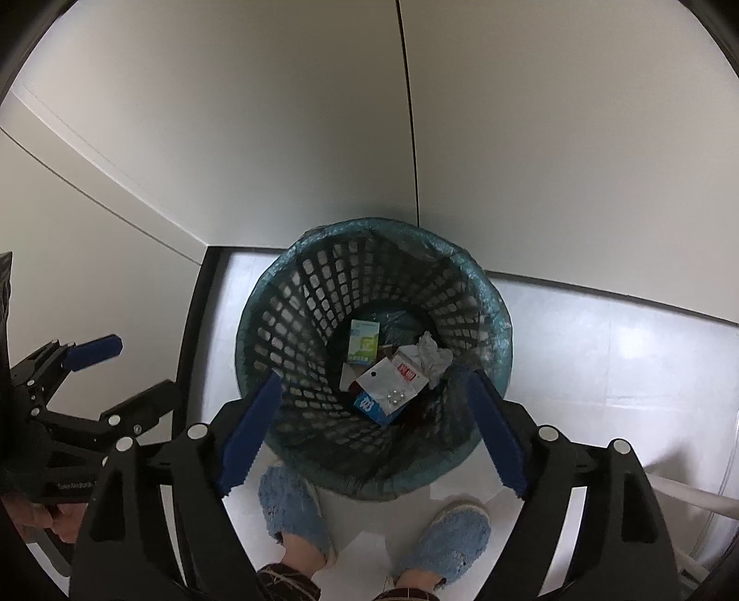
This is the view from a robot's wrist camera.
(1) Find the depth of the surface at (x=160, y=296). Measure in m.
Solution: about 0.41 m
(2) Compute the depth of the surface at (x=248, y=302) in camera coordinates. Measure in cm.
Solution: about 29 cm
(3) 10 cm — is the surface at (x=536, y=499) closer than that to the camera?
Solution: yes
